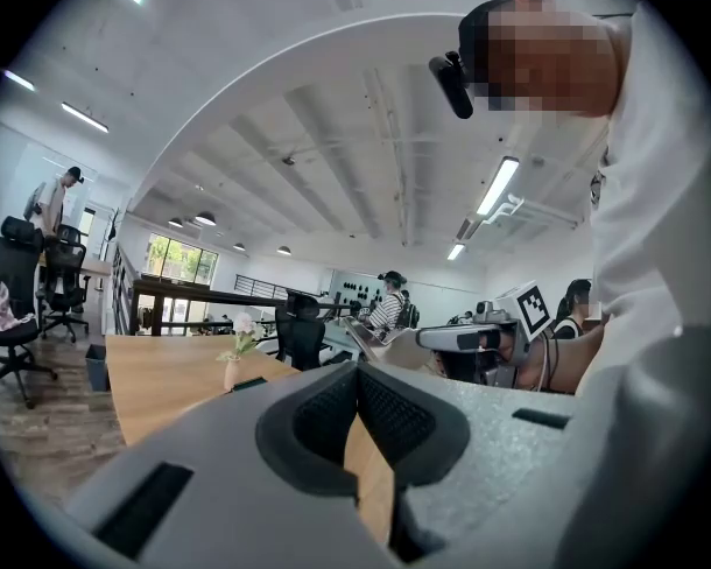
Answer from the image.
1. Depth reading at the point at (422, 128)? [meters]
The depth is 1.78 meters.
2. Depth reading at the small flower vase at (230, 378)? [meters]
The depth is 0.52 meters.
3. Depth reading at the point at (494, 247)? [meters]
The depth is 4.27 meters.
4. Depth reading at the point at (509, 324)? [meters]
The depth is 0.18 meters.
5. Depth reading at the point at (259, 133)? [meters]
The depth is 2.35 meters.
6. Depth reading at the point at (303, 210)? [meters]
The depth is 5.12 meters.
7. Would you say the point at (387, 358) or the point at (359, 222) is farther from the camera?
The point at (359, 222) is deeper.
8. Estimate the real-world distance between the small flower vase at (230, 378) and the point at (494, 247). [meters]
It's about 5.99 meters.
